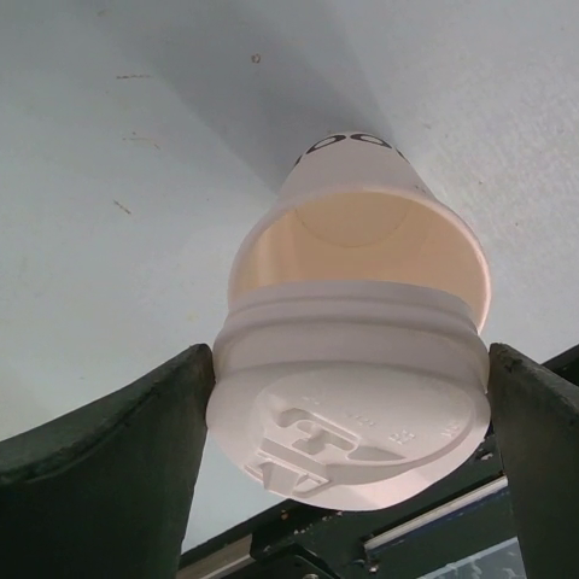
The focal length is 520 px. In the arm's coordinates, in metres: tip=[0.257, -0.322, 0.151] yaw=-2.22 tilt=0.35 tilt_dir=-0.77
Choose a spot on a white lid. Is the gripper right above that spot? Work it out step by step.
White lid: at (348, 407)
Where the gripper would land: (350, 353)
Gap right in the picture ≈ -0.001 m
Gap up in the picture ≈ 0.003 m
Picture right, in the arm's axes = (cos(yaw), sin(yaw)) = (cos(-2.22), sin(-2.22)) = (-0.605, -0.797)
Picture up, in the arm's axes = (-sin(yaw), cos(yaw)) = (0.797, -0.605)
Move = gap right × picture right + gap up × picture up = -0.001 × (-0.605, -0.797) + 0.003 × (0.797, -0.605) = (0.003, -0.001) m
New position = tip + move = (0.257, -0.322) + (0.003, -0.001) = (0.260, -0.323) m
Length of the move = √(0.003² + (-0.001)²) = 0.003 m
Lined up (within 0.02 m)? 0.003 < 0.02, so yes
